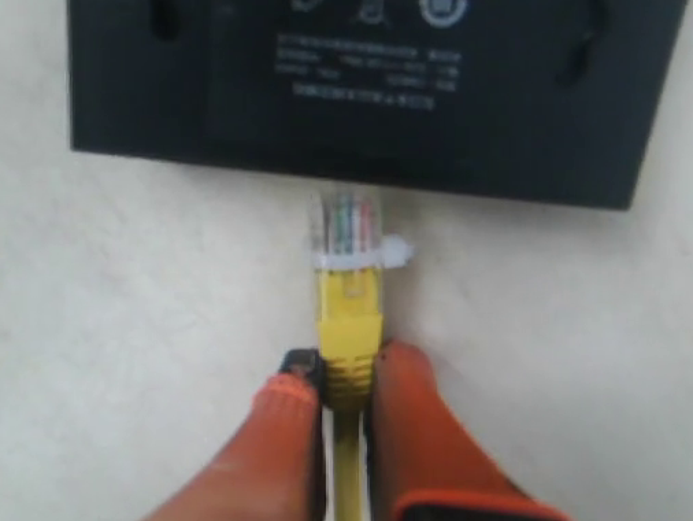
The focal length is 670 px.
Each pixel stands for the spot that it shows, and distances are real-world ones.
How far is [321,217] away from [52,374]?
0.068 metres

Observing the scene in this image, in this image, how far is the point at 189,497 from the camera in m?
0.074

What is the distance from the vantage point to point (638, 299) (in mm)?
128

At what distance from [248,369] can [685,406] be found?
0.087 metres

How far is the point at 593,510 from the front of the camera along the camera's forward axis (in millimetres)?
147

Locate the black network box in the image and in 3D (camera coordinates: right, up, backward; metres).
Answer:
[384,41], at (0.005, 0.030, -0.090)

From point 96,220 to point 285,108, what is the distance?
0.164ft

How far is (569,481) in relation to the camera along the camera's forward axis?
144mm

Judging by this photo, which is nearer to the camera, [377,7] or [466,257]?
[377,7]

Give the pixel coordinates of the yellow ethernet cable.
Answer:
(349,316)

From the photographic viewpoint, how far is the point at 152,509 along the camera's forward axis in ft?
0.491

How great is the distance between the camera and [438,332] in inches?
5.18

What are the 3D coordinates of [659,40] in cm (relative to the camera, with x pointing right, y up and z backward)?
(4.2, 3.0, -9.0)

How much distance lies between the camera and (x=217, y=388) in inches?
5.43

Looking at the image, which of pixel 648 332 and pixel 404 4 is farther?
pixel 648 332

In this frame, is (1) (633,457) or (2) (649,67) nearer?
(2) (649,67)

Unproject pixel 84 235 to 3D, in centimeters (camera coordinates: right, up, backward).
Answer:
(-4.8, 0.5, -12.6)

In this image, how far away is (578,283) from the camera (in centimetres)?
12.7

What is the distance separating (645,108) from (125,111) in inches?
2.90
